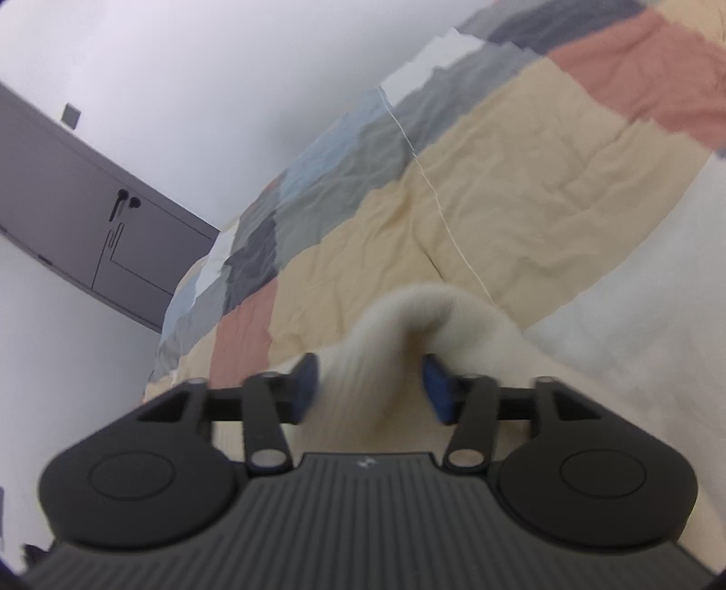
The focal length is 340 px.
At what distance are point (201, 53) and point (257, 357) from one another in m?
0.970

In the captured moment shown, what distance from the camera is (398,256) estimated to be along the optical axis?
0.292 meters

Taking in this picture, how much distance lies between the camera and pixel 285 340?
373mm

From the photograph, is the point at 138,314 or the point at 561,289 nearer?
the point at 561,289

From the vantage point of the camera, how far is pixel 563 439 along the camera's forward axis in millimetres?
57

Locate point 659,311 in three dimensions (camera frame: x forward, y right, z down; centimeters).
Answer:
(12.8, 15.1, 1.3)

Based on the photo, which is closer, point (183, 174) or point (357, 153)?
point (357, 153)

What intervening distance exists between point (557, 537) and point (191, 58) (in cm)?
121.0

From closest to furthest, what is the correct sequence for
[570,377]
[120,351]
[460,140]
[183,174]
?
1. [570,377]
2. [460,140]
3. [183,174]
4. [120,351]

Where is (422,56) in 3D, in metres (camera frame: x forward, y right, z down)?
(0.486, 0.091, -0.399)

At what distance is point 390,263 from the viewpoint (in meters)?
0.295

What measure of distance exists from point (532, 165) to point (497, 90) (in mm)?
123

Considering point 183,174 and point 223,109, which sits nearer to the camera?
point 223,109

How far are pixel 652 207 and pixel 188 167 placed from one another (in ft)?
4.298

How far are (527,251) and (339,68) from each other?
0.952 meters

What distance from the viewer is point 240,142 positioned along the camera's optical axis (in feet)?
3.393

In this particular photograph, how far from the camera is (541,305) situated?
0.604ft

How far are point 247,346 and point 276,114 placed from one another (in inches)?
33.41

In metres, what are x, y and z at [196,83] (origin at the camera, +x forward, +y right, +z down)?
(0.846, -0.561, -0.653)

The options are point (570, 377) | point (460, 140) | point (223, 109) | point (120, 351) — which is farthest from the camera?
point (120, 351)

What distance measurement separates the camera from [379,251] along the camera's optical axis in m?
0.316

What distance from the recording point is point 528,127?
0.822 feet

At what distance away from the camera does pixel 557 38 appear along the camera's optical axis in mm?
260
